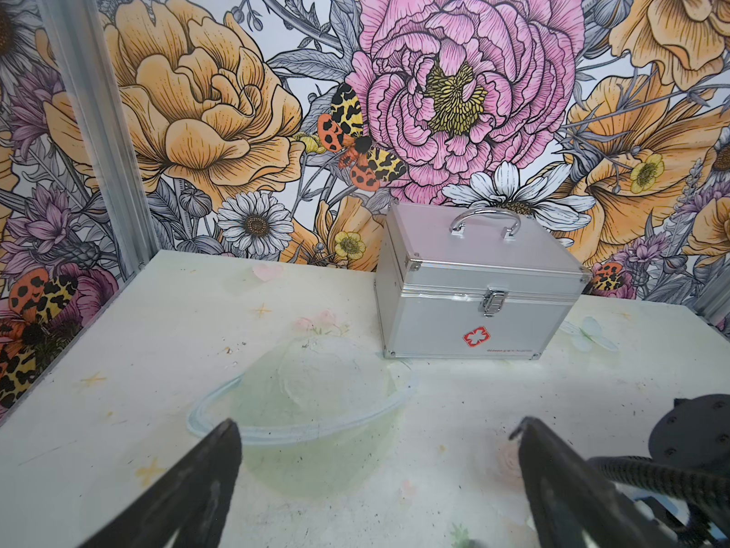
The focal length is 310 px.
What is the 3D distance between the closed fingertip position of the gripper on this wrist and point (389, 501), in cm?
27.0

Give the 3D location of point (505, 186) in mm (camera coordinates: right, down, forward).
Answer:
(247, -144, 520)

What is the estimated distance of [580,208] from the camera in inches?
21.46

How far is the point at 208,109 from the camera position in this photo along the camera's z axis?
0.46 m

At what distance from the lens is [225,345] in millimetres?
428

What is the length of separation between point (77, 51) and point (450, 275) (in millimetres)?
532

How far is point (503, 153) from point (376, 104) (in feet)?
0.72

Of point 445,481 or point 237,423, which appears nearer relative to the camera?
point 445,481

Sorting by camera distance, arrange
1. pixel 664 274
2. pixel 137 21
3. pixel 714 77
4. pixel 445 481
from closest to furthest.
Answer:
pixel 445 481 < pixel 137 21 < pixel 714 77 < pixel 664 274

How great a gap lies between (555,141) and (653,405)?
404mm

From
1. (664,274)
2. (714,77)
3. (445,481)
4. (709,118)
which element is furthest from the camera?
(664,274)

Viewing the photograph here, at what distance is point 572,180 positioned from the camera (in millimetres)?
516

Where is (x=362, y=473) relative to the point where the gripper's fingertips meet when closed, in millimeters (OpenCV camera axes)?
(-6, 146, 232)

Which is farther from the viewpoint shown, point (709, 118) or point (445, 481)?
point (709, 118)

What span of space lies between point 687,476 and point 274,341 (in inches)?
16.21

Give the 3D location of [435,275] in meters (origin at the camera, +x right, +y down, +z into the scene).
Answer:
(0.084, 0.001, 0.362)

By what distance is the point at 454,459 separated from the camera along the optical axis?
348mm

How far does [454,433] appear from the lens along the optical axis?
1.215 ft

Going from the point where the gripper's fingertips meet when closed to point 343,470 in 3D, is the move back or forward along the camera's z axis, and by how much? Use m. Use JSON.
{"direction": "forward", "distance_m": 0.231}

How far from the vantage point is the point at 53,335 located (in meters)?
0.43

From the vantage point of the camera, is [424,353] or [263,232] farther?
[263,232]

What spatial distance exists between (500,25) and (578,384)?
49.2 cm

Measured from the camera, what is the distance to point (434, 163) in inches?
19.60

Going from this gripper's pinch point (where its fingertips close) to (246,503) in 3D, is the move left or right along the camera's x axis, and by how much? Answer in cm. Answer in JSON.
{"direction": "left", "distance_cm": 11.2}

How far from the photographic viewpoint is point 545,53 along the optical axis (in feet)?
1.35

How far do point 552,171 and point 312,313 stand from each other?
462mm

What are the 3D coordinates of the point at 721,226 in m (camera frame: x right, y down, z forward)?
(0.713, -0.089, 0.571)
